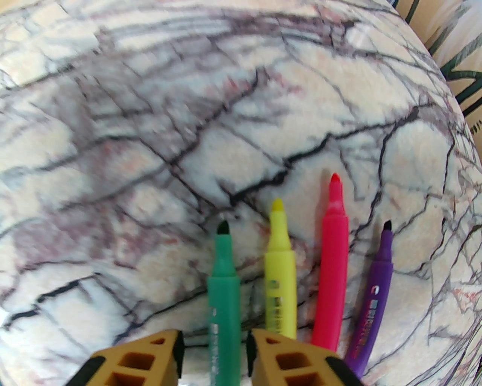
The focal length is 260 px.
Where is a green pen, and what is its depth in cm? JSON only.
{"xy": [223, 286], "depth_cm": 10.7}
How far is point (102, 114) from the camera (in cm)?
13.7
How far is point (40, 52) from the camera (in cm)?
15.0
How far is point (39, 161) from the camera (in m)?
0.127
